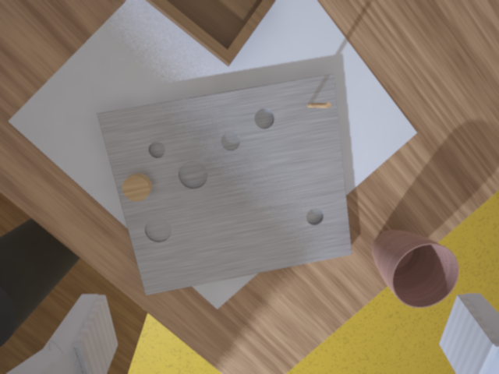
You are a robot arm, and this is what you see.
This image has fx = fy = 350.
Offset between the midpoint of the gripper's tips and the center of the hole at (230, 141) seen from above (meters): 0.034
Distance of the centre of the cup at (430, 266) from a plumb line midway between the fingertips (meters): 0.188
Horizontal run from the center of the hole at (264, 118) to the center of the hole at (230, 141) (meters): 0.038
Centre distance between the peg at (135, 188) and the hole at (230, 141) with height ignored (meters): 0.095
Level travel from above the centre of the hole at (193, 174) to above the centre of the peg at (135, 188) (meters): 0.051
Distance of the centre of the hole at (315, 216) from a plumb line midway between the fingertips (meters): 0.089
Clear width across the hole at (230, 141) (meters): 0.018
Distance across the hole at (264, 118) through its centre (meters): 0.019
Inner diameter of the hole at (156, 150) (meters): 0.015
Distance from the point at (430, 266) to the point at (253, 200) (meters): 0.192
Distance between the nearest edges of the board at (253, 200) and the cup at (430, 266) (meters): 0.023
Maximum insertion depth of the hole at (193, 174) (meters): 0.007
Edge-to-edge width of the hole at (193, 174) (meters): 0.027
